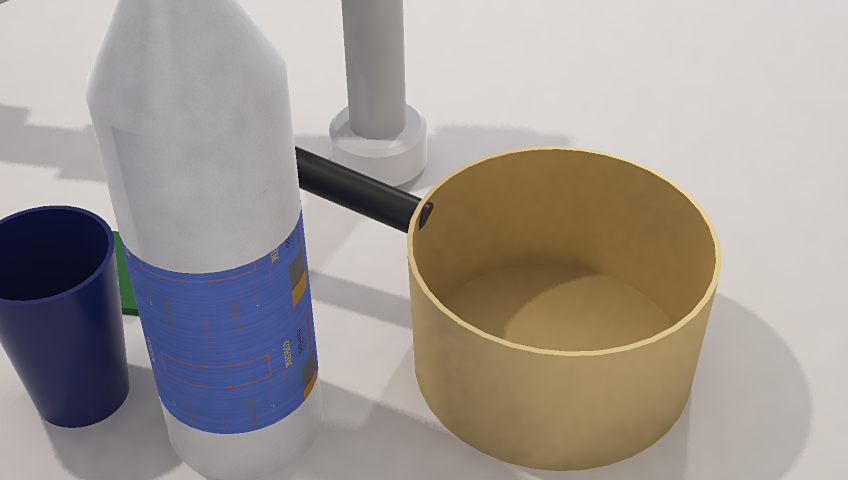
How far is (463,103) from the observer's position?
0.902 m

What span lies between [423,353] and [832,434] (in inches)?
9.20

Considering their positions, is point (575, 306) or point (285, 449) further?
point (575, 306)

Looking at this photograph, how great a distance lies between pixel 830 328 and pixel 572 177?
7.22 inches

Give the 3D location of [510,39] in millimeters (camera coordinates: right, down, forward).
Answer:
(71, -165, 969)

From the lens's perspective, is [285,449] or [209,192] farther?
[285,449]

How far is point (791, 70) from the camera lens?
0.930m

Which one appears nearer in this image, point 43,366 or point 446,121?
point 43,366

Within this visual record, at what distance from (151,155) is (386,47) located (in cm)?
29.8

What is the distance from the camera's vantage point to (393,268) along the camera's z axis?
0.765 meters

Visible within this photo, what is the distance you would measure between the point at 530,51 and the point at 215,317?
1.570ft

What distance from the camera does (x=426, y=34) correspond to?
97.6cm

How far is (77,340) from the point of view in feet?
2.027

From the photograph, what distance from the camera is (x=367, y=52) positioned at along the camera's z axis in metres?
0.764

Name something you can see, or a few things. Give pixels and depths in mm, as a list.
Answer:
- cup (67, 326): 607 mm

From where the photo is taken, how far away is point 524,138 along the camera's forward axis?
0.868 m

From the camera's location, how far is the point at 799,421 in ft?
2.186

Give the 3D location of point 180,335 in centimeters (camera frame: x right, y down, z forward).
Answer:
(-11.7, 4.6, 56.8)
